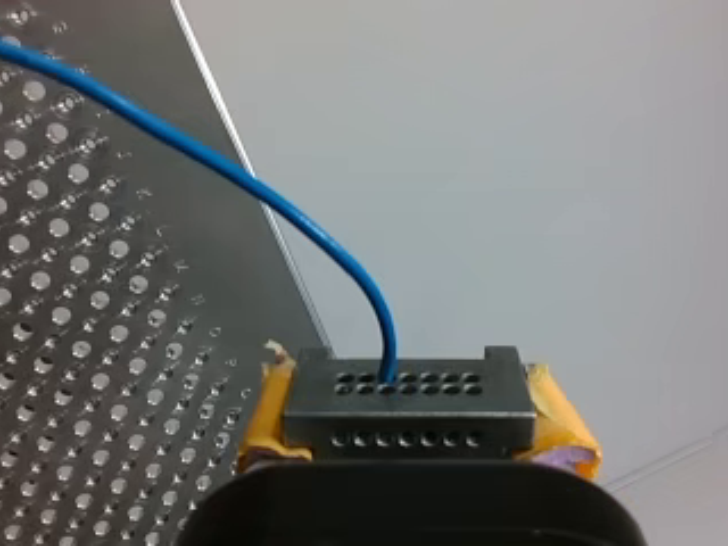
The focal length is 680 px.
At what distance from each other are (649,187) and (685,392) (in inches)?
16.41

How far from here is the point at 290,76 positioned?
0.842 m

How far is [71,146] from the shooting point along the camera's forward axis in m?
0.329

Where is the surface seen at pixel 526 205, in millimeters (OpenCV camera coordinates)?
(257, -106, 1074)

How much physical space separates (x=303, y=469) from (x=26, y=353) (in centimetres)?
31.0

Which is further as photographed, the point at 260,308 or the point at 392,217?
the point at 392,217

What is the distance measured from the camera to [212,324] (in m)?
0.364

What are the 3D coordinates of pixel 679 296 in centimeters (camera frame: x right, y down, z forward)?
(56.4, 4.3, 120.4)

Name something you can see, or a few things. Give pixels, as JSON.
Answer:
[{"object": "blue cable", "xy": [255, 187]}]

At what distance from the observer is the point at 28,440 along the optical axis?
14.32 inches

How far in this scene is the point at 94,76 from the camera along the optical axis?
1.057 ft

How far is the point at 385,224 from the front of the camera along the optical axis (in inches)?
37.88

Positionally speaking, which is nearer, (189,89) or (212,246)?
(189,89)

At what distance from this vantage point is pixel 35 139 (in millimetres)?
325

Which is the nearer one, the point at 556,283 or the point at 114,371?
the point at 114,371

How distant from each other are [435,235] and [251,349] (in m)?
0.667

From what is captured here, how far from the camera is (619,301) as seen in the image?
118.5cm

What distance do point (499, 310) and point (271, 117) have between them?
504 millimetres
